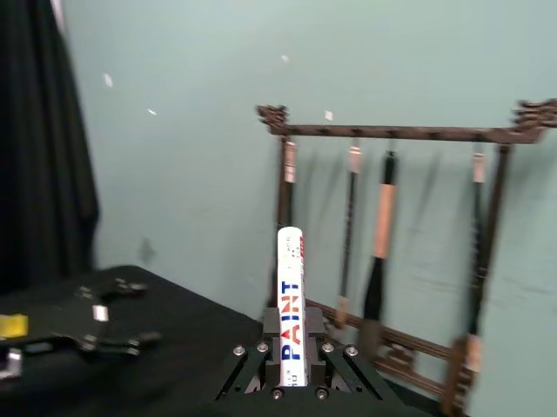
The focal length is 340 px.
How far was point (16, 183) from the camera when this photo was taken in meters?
0.821

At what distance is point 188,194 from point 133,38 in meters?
0.365

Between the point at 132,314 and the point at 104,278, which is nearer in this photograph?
the point at 132,314

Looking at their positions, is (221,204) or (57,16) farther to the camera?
(57,16)

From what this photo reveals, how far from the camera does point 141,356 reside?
1.649ft

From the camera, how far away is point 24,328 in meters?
0.326

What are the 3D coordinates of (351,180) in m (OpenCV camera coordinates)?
(0.084, -0.032, 0.388)

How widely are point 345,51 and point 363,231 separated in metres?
0.241

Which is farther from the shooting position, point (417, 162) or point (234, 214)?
point (234, 214)

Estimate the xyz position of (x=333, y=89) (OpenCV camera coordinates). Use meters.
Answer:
(0.078, -0.162, 0.467)

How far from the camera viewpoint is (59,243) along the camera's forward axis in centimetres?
88.1

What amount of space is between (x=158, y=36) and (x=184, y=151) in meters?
0.239

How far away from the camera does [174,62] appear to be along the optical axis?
2.181 feet

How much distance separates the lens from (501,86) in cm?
34.9

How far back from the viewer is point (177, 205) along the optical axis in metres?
0.721

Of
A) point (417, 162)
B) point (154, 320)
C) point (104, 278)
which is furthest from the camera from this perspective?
point (104, 278)

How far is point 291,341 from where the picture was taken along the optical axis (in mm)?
147

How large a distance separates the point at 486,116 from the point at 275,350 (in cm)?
35.1

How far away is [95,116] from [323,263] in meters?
0.730

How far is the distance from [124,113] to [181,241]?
1.111ft

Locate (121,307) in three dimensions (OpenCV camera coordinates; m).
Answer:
(-0.294, 0.188, 0.644)

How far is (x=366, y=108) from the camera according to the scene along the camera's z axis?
17.38 inches

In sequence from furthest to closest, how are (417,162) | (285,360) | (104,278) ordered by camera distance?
(104,278), (417,162), (285,360)
